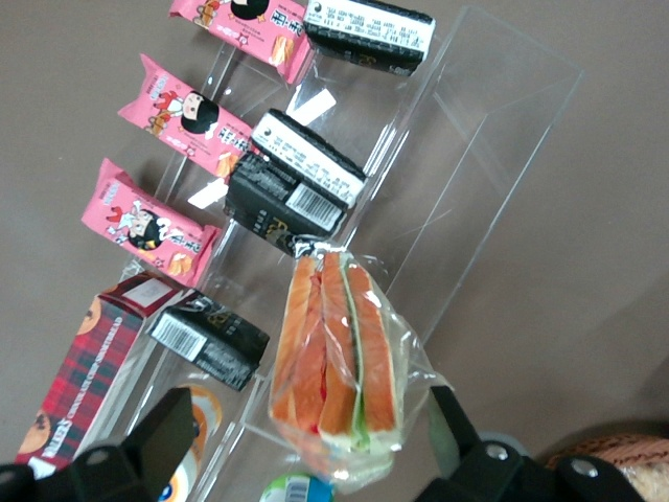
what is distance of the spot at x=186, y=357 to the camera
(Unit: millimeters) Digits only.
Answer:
264
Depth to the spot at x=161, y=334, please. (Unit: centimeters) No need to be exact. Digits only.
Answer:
26
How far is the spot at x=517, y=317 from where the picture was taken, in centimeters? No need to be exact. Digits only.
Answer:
40
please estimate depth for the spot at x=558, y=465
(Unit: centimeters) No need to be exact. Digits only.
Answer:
9
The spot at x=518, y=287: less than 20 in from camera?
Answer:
yep
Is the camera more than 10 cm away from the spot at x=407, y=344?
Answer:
yep
